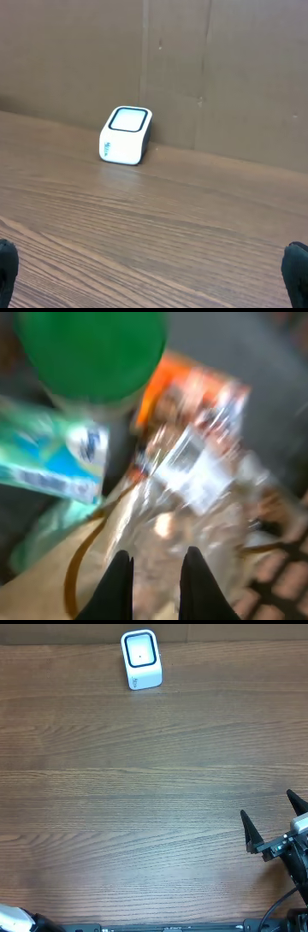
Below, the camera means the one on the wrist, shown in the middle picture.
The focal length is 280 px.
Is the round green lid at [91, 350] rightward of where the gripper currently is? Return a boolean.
false
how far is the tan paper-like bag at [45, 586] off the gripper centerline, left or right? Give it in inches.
2.2 in to the left
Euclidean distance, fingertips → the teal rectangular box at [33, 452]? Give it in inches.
4.0 in
